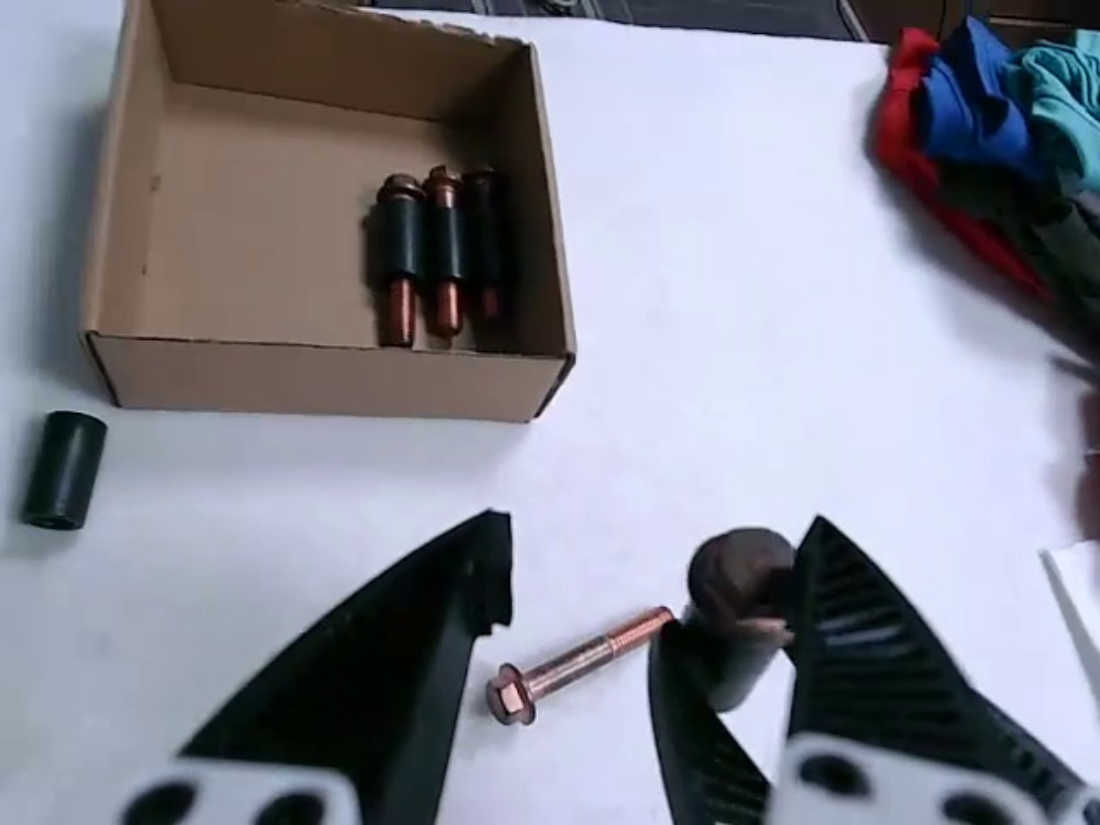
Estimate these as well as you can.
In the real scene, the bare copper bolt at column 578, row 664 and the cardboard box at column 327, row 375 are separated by 13.1 cm, point to point.
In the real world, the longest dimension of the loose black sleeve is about 3.7 cm.
